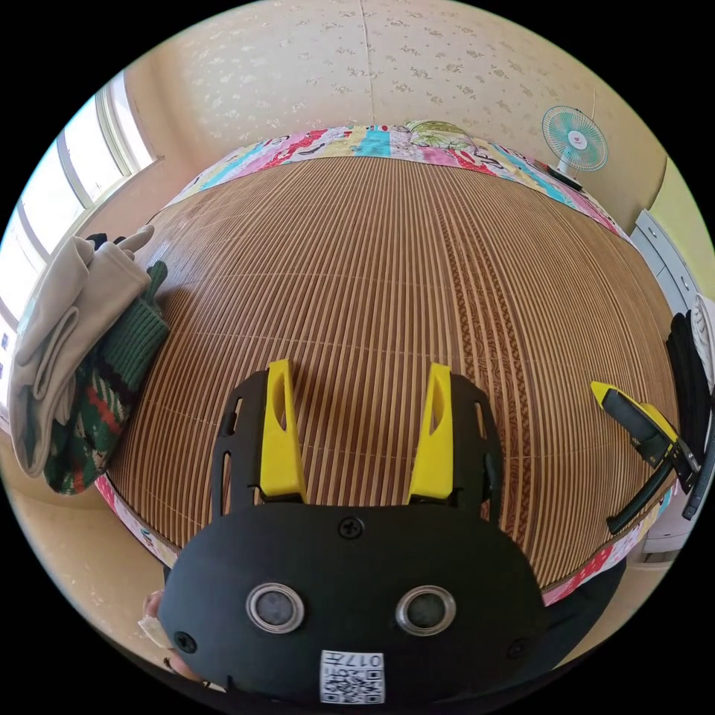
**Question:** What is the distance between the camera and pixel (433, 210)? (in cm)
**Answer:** around 31.6cm

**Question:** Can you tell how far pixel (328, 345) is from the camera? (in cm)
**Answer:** around 20.8cm

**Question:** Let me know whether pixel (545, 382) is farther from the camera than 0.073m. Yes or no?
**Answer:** yes

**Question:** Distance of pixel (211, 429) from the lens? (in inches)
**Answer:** around 6.9in

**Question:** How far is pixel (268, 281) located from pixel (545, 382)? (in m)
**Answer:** around 0.359m

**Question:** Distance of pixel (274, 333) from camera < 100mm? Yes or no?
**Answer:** no

